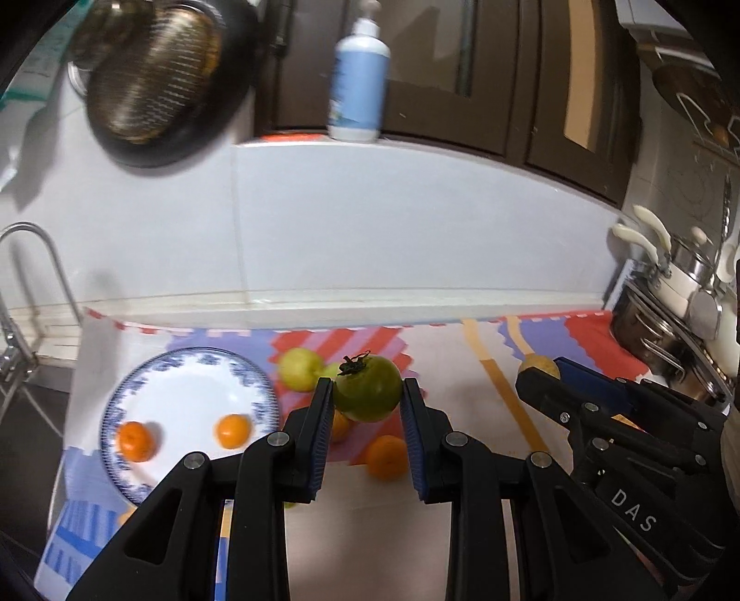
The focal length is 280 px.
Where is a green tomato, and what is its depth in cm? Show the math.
Pixel: (368, 389)
Edges: (333, 391), (401, 383)
Size in the image = sqrt((401 - 333)^2 + (391 - 383)^2) = 68 px
Real size: about 2.7 cm
Distance = focal length * real size / size in the image = 280 * 2.7 / 68 = 11.1 cm
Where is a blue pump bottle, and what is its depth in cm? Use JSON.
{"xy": [358, 88], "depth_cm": 23.2}
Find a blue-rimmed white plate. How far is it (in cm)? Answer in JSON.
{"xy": [185, 383], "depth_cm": 28.1}
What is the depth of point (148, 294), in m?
0.32
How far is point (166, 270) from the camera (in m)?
0.30
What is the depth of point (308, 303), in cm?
37.1
